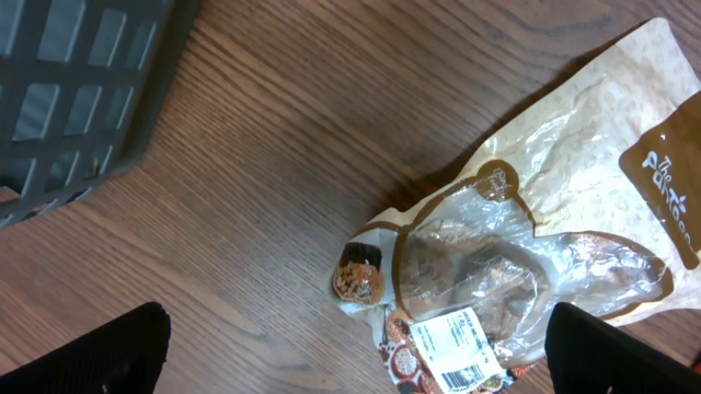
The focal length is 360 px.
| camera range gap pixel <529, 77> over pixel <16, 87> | 0.065 m |
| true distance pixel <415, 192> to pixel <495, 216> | 0.050 m |
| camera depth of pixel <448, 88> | 0.207 m |
